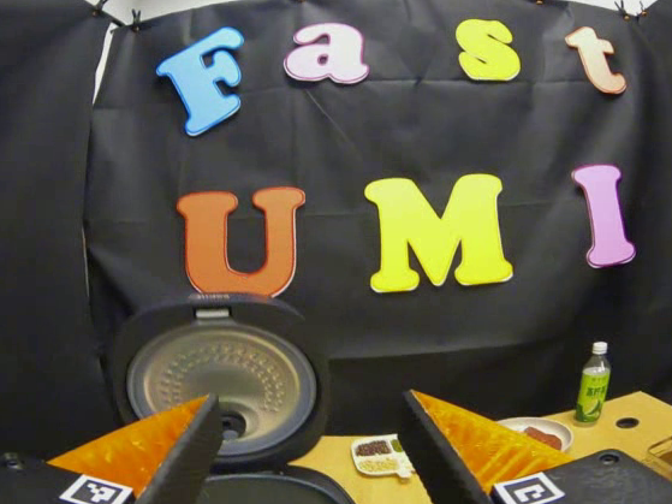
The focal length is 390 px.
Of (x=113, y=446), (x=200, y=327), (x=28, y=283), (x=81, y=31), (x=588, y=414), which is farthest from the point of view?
(x=81, y=31)

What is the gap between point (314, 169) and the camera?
0.900 m

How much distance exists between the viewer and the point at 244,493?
33.3 cm

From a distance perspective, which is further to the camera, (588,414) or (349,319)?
(349,319)

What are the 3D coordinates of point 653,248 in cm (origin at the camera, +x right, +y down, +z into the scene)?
(88.1, 0.3, 78.8)

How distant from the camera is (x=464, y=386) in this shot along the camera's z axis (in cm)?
84.7

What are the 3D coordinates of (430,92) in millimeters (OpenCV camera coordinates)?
(248, -463, 882)

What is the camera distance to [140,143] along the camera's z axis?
2.915 ft

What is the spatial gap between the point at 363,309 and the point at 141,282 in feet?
1.798

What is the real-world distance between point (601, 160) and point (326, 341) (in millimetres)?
891

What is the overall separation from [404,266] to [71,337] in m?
0.841

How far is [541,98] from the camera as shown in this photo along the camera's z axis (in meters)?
0.859

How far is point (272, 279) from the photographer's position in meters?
0.881

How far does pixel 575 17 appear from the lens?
833mm

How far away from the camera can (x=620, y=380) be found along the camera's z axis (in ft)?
2.610

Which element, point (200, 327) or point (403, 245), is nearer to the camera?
point (200, 327)

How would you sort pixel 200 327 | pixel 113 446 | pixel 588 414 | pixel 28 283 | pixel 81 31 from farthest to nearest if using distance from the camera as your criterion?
pixel 81 31 → pixel 28 283 → pixel 588 414 → pixel 200 327 → pixel 113 446

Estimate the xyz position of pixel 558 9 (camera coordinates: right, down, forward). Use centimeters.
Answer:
(74.6, -89.0, 84.7)

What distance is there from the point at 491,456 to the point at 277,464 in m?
0.357

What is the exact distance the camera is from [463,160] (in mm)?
883

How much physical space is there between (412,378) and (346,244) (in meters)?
0.397

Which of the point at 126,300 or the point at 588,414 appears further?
the point at 126,300

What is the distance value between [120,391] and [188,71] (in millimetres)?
954
